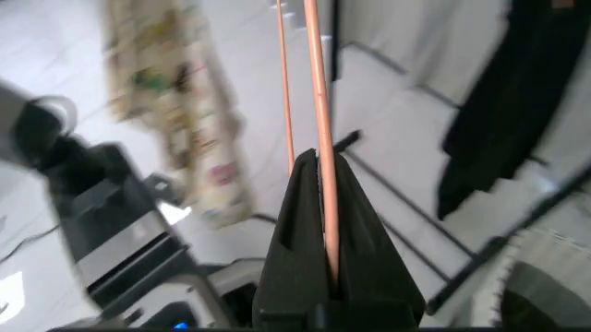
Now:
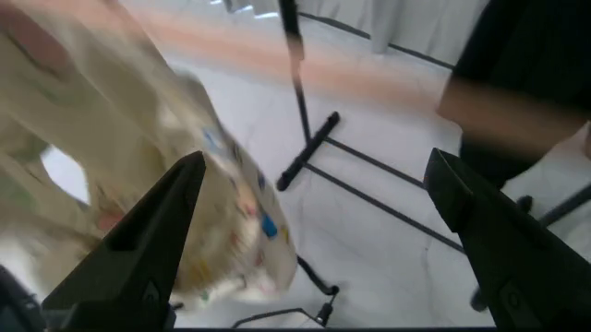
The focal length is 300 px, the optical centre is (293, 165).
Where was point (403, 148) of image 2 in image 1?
[407, 172]
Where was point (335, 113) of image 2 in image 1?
[359, 131]
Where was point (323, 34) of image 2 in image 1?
[367, 64]
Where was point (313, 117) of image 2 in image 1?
[339, 129]
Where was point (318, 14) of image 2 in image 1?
[370, 45]
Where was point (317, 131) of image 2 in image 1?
[339, 141]
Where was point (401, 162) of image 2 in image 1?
[402, 184]
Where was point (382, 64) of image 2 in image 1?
[411, 100]
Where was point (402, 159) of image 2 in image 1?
[404, 181]
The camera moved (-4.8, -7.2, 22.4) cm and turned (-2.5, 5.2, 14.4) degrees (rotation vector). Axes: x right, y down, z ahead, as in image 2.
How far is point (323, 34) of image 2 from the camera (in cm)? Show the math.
In image 1: (367, 64)
Lens distortion: small
Without the rotation = (367, 64) rotated by (2.5, -5.2, -14.4) degrees = (311, 39)
Shift in x = 311 - 323 = -12 px
Pixels from centre = 311 - 293 = 18 px
Depth = (focal length · move right - pixels from centre · move ahead) / shift = (300 · (-4.8) - 18 · 22.4) / (-12) = (-1440 - 403.2) / (-12) = -1843.2 / (-12) = 153.6 cm
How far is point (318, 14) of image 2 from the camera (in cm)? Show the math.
In image 1: (370, 45)
Lens distortion: small
Without the rotation = (370, 45) rotated by (2.5, -5.2, -14.4) degrees = (309, 19)
Shift in x = 309 - 318 = -9 px, too small to triangulate
Depth ≈ 159.7 cm
